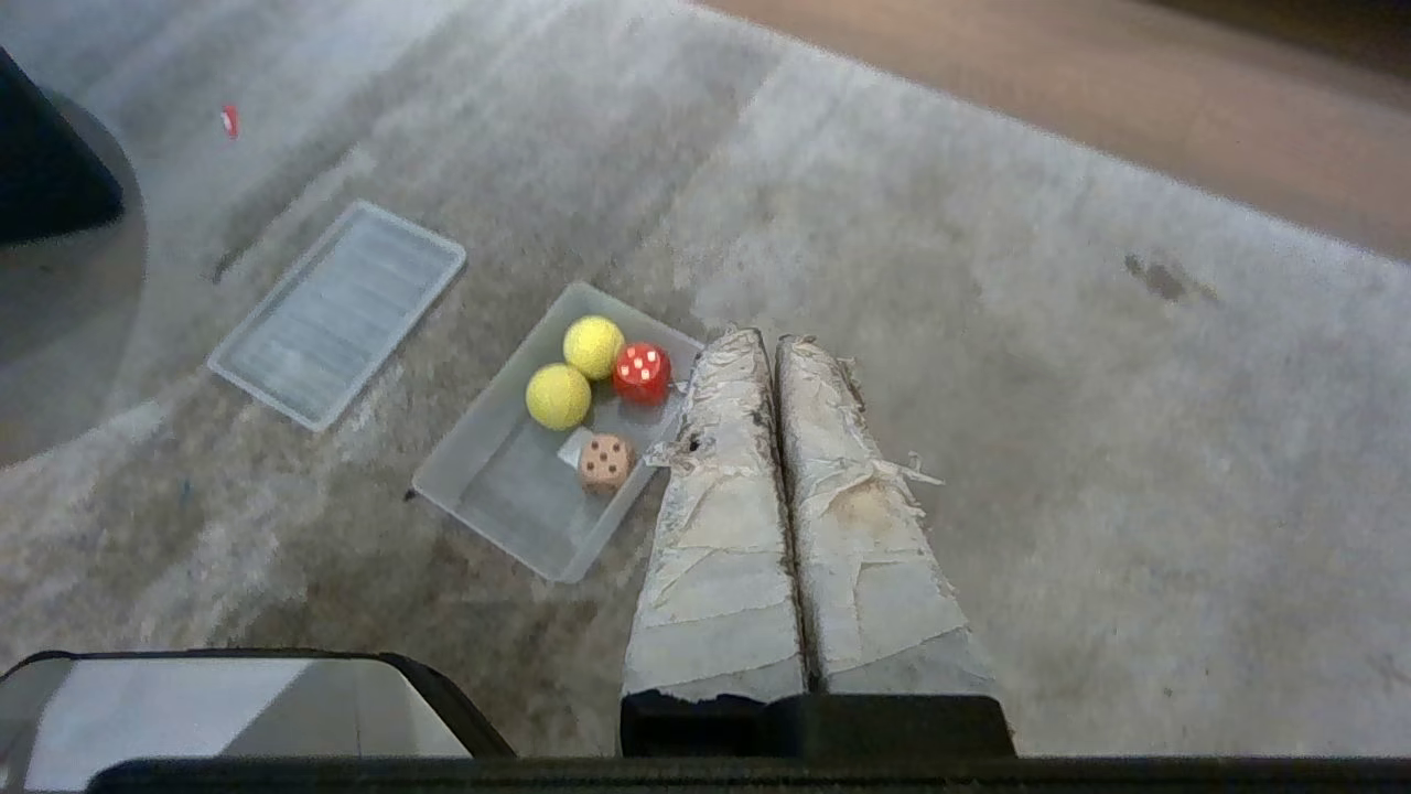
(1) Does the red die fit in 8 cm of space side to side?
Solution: Yes.
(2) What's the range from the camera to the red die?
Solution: 72.5 cm.
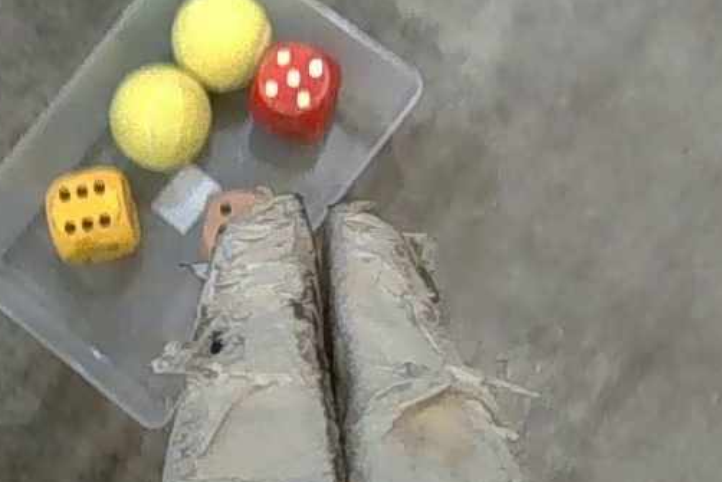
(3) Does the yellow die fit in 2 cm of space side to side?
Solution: No.
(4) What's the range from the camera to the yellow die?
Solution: 58.1 cm.
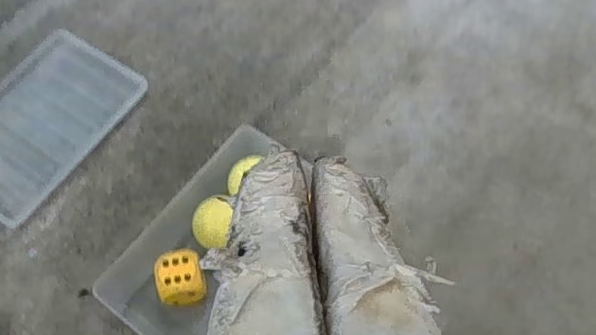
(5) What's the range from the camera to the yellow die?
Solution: 68.1 cm.
